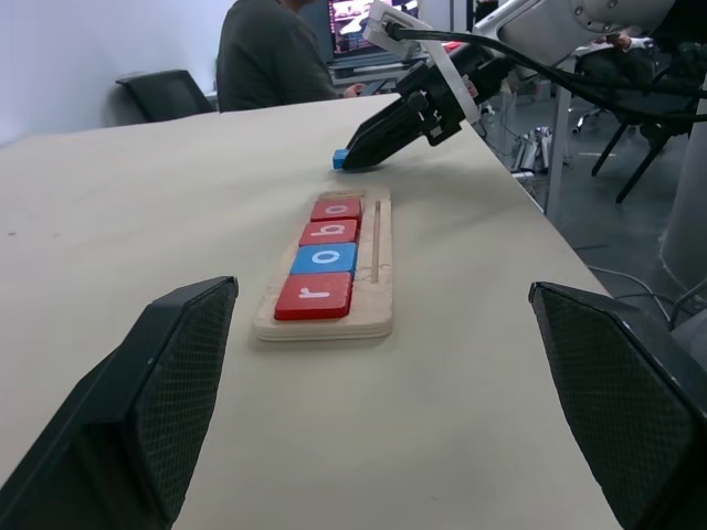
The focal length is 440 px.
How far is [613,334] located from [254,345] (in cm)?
14.1

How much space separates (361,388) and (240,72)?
0.946m

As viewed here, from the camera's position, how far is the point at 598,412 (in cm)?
7.5

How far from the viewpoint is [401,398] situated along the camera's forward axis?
0.481ft

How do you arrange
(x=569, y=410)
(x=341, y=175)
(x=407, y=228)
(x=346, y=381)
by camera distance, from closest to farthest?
(x=569, y=410)
(x=346, y=381)
(x=407, y=228)
(x=341, y=175)

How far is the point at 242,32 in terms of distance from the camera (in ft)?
3.024

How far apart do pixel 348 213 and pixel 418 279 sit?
2.95 inches

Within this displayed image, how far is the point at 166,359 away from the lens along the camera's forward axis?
0.212 feet

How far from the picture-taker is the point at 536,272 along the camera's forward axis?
0.206m

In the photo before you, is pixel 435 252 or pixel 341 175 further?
pixel 341 175

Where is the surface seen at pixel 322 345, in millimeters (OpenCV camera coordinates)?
(-13, 31, 178)

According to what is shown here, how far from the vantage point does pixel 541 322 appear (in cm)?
9.9

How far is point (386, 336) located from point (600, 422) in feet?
0.351

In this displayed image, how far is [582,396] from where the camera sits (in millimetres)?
80

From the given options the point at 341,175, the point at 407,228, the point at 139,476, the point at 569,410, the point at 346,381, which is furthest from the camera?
the point at 341,175

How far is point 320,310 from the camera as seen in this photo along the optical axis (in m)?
0.180

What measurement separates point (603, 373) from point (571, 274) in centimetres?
14.2

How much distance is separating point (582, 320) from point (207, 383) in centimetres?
7.1

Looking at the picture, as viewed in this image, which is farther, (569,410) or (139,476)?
(569,410)

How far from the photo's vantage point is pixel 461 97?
302 mm

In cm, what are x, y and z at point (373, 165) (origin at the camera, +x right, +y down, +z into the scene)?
(1.7, -8.5, 35.5)

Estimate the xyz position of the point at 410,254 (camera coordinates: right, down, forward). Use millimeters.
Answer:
(31, -8, 234)

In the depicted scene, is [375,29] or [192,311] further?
[375,29]
